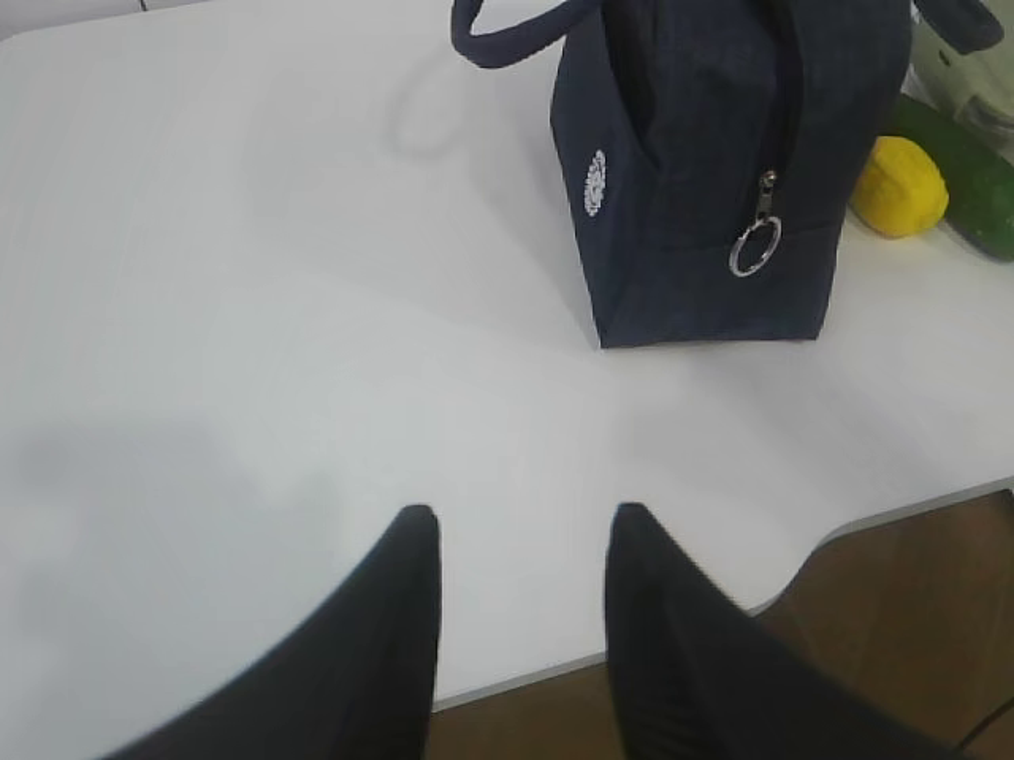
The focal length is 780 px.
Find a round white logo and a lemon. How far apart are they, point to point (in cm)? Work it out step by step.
Round white logo: at (596, 173), depth ≈ 41.0 cm
Lemon: at (899, 198), depth ≈ 45.9 cm
Gap across the image ≈ 18.2 cm
Depth gap = 45.9 − 41.0 = 4.9 cm
Total distance = √(gap across the image² + depth gap²) = √(18.2² + 4.9²) = 18.8 cm
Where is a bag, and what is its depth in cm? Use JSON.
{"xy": [716, 122], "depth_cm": 30.8}
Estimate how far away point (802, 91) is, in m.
0.30
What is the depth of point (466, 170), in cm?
52.1
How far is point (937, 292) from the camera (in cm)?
45.1
